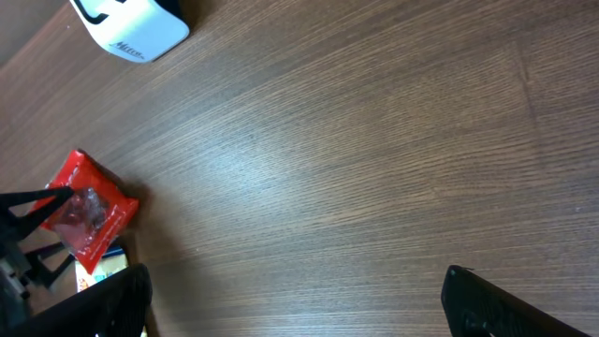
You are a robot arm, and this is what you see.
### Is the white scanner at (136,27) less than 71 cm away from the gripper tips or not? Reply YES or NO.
YES

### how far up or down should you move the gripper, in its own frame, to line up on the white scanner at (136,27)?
up by 7.4 cm

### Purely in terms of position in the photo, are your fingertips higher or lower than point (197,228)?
lower

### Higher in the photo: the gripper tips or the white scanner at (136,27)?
the white scanner at (136,27)

